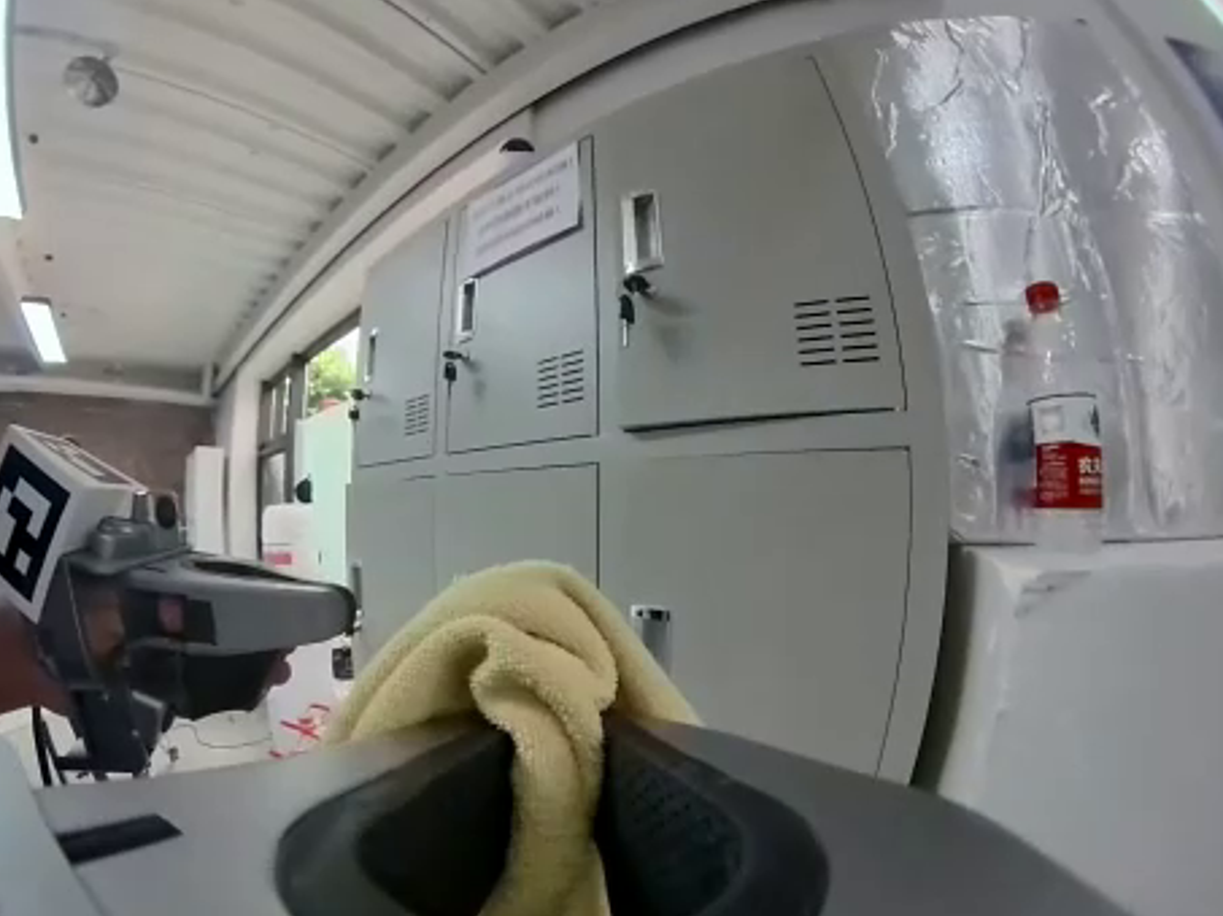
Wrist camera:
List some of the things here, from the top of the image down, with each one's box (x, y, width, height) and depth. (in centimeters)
1. grey metal locker: [594, 54, 310, 376]; 33.6 cm
2. grey metal locker: [443, 141, 154, 313]; 50.4 cm
3. grey metal locker: [354, 219, 94, 248]; 68.8 cm
4. grey metal locker: [599, 449, 311, 324]; 33.1 cm
5. grey metal locker: [435, 465, 162, 121]; 47.9 cm
6. grey metal locker: [348, 476, 89, 186]; 67.1 cm

